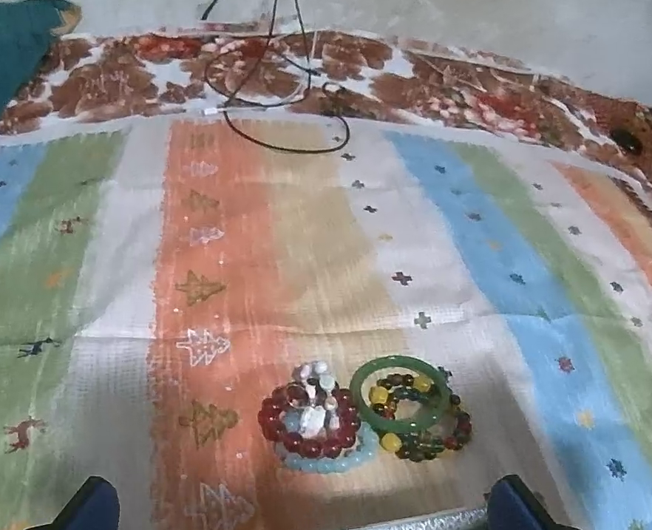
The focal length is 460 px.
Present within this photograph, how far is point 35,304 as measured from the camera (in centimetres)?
33.7

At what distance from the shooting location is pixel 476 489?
0.281m

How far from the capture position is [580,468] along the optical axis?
0.985 feet

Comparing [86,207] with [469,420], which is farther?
[86,207]

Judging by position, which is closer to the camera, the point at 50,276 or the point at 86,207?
the point at 50,276

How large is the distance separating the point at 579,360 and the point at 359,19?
2.739ft

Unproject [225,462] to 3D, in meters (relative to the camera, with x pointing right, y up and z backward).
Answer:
(-0.064, -0.123, -0.263)

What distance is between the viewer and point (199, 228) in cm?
43.9

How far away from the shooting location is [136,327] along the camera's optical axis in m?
0.334

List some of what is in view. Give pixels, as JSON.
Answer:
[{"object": "red bead bracelet", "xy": [307, 423]}, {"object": "green bangle", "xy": [400, 397]}]

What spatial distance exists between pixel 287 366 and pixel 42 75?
0.761 meters

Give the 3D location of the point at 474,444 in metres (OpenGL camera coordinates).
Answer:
(0.114, -0.130, -0.309)

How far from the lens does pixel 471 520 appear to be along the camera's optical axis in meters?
0.225

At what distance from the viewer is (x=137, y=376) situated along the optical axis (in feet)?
0.983

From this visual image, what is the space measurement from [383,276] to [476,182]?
0.293 metres

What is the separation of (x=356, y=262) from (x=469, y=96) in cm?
61.6

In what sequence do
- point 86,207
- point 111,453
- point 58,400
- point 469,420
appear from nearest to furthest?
point 111,453 < point 58,400 < point 469,420 < point 86,207

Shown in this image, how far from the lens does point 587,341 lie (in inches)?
16.45
